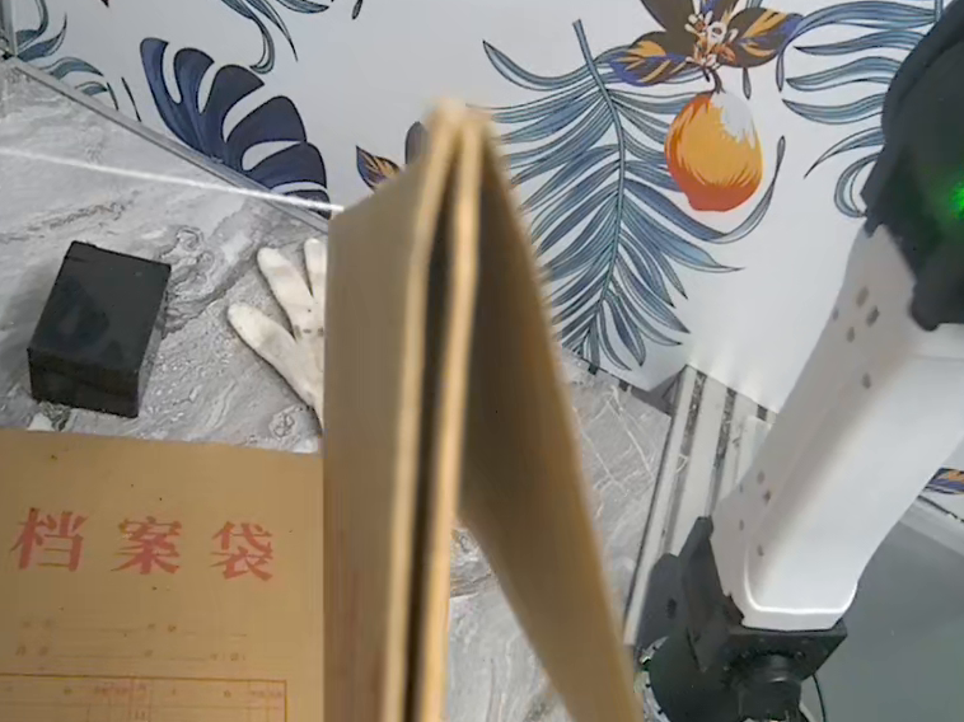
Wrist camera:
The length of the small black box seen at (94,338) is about 10.6 centimetres.
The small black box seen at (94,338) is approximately 7.3 centimetres in width.
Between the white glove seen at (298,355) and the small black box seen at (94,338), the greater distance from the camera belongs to the white glove.
